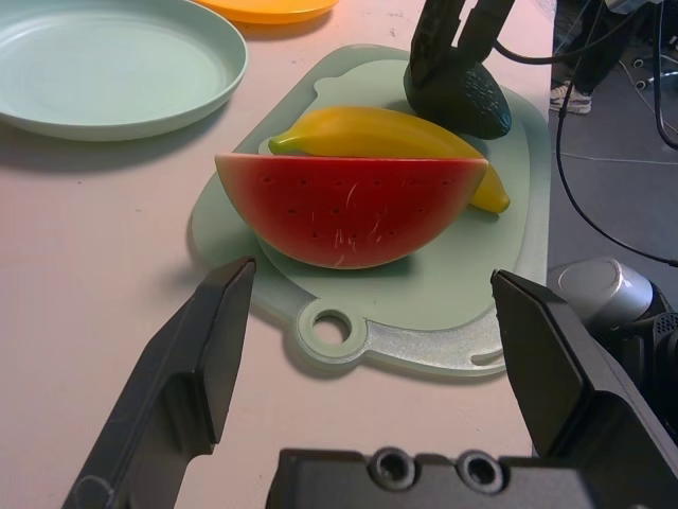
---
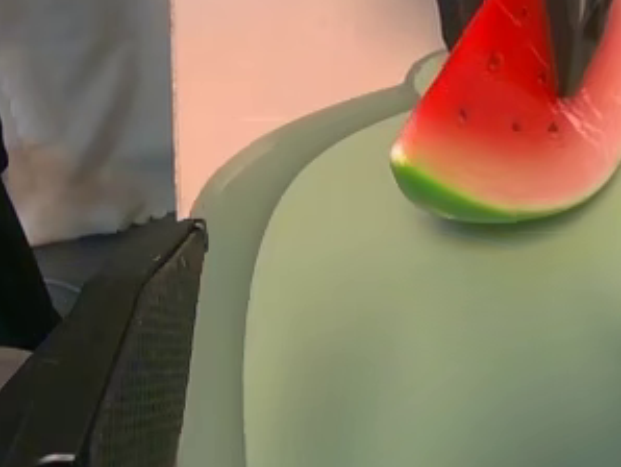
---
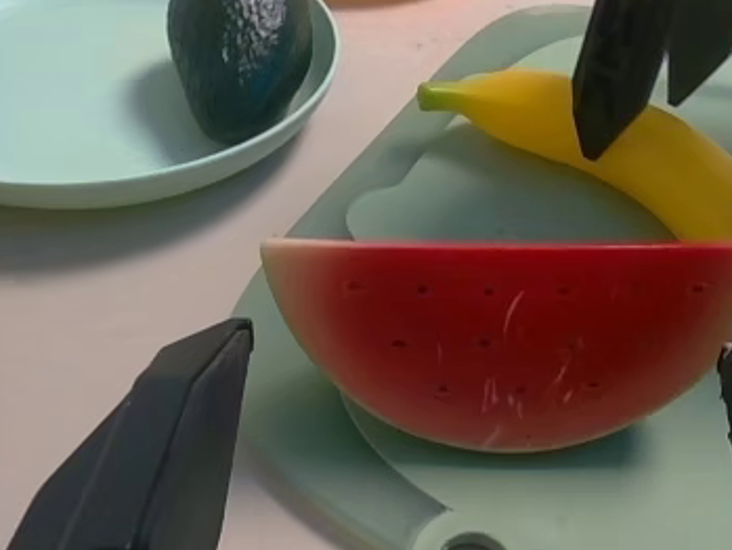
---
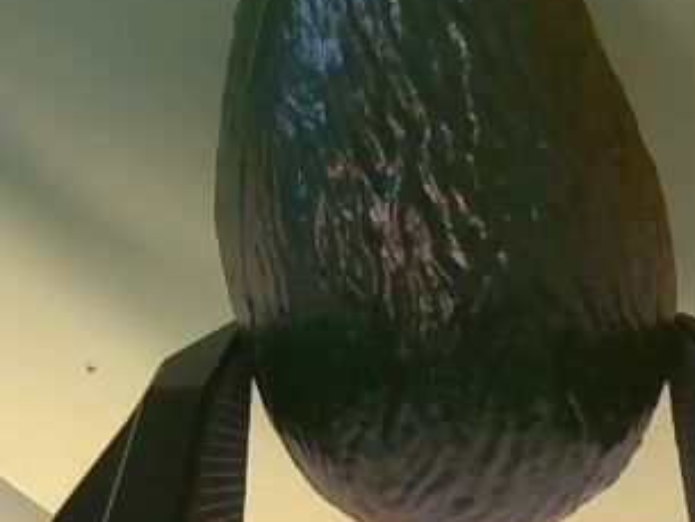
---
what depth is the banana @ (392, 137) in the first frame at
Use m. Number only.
0.288
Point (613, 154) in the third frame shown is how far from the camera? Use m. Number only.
0.322
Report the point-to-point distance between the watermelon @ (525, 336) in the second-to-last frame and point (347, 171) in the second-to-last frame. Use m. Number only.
0.148
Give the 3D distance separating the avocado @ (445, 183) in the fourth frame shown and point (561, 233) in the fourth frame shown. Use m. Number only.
0.014
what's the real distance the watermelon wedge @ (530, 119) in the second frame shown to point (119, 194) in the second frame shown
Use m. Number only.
1.047
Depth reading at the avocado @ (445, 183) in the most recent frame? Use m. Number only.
0.094
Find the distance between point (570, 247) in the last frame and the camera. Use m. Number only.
0.097
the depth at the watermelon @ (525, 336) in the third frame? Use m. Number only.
0.209
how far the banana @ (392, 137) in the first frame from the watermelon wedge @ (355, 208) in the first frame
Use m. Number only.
0.106
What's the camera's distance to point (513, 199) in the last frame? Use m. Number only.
0.095
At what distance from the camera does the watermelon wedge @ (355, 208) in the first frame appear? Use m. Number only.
0.205
